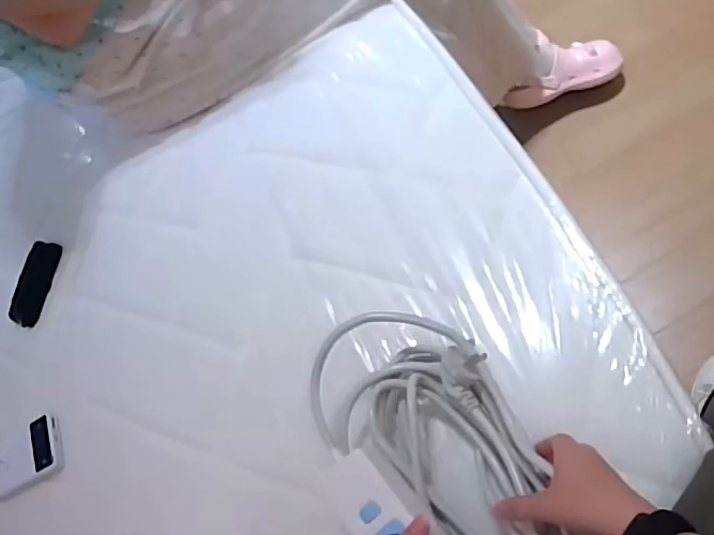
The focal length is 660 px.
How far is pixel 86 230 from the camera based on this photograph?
2.590 ft

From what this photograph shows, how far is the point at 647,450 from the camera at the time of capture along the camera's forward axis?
47.3 centimetres

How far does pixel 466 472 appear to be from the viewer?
0.50m

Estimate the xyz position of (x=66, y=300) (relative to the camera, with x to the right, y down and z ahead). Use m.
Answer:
(-0.361, 0.028, 0.759)

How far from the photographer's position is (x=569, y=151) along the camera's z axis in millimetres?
1117

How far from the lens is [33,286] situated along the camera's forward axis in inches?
30.62

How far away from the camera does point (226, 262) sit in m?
0.68

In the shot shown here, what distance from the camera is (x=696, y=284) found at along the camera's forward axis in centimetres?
100.5

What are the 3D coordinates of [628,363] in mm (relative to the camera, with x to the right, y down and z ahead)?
(222, 76, 505)

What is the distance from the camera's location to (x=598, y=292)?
1.764 ft

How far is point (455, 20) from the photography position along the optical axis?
854 mm
